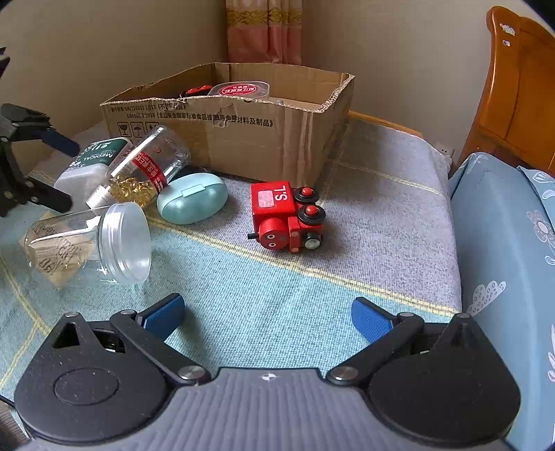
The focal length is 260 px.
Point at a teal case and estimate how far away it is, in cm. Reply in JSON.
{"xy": [193, 203], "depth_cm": 18.9}
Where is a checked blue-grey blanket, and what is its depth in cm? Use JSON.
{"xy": [243, 295], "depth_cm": 15.9}
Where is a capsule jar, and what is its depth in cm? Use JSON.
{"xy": [146, 170], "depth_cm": 17.9}
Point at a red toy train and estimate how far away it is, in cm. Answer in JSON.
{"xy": [288, 217], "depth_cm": 17.2}
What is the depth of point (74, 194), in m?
0.181
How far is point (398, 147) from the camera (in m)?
0.311
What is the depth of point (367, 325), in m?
0.115
